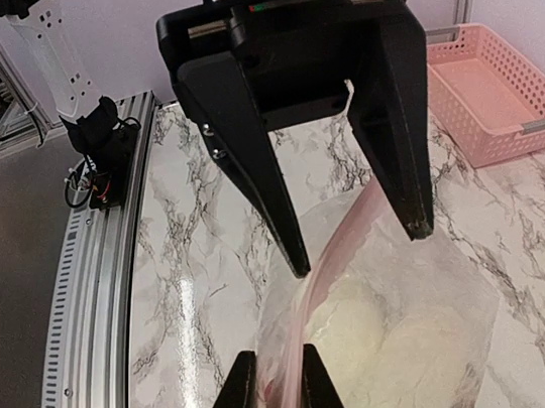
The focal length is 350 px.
How do the spot at pixel [4, 8] and the spot at pixel [377, 80] compare, which is closer to the camera? Return JSON.
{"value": "spot at pixel [377, 80]"}

Guess how far the spot at pixel [506, 149] is from the lens. I need it in inches. Return JSON.
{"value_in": 16.7}

how far is it the spot at pixel [4, 8] to the spot at pixel [164, 239]
I need it in inches. Return JSON.
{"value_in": 14.7}

The spot at pixel [151, 378] — depth, in inches? Return JSON.
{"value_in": 14.2}

How far is the spot at pixel [71, 30] from me, looking through this camera, in inches? Return JSON.
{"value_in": 22.6}

Is the spot at pixel [42, 134] more distant from the camera than 10 in? Return JSON.
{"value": true}

From the camera, how far is the spot at pixel [164, 239], in inches? Return JSON.
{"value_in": 18.8}

How far does the spot at pixel [71, 30] sit from the spot at pixel [151, 378], in inches? Return JSON.
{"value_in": 26.1}

